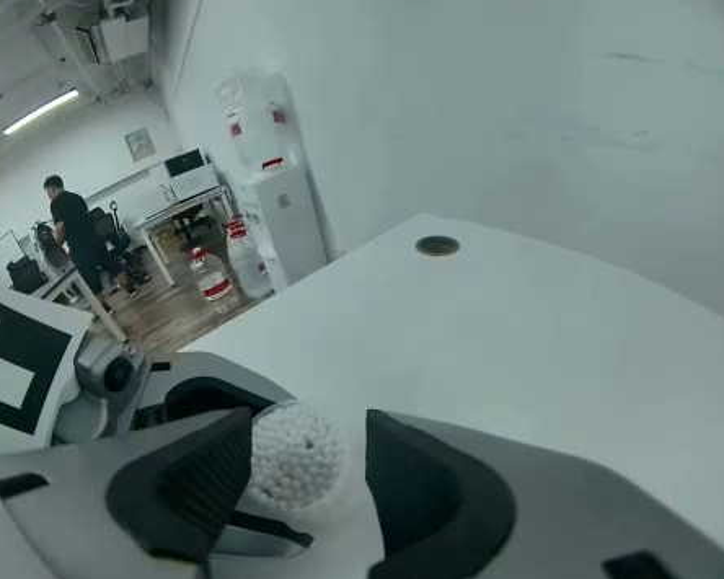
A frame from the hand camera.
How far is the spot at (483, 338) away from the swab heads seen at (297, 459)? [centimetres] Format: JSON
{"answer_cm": 21.4}
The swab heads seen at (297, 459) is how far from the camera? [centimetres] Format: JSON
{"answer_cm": 10.2}
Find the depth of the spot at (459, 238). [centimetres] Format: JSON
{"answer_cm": 41.1}
